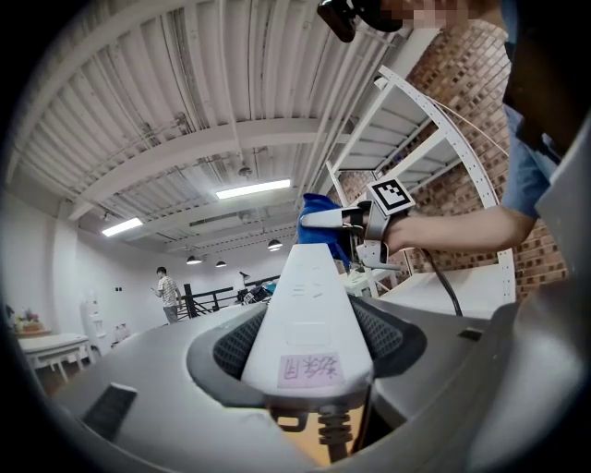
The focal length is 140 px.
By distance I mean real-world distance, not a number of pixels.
Compute the norm of the vector from the point at (x=375, y=161) to the point at (x=428, y=199). Tell me briefly.
=> About 0.62 meters.
Of the point at (x=424, y=299) and the point at (x=375, y=161), which is a longer way from the camera? Tell me briefly.
=> The point at (x=375, y=161) lies farther out.
How far are the point at (x=193, y=311) and the point at (x=295, y=147) from each other? Tell me briefly.
=> approx 4.16 meters
Which is closer to where the photo was taken from, the point at (x=209, y=148) or the point at (x=193, y=311)? Tell me briefly.
=> The point at (x=209, y=148), by the look of it.
How far off is the point at (x=295, y=147) from whoever took this picture? Tell me briefly.
=> Around 2.10 meters.
If you measured from the camera, would the point at (x=428, y=199) or the point at (x=382, y=165) be closer? Tell me briefly.
=> Going with the point at (x=428, y=199).
For the log: distance between the point at (x=209, y=148) and the point at (x=382, y=165)? Tell me briefly.
=> Estimated: 1.98 meters.
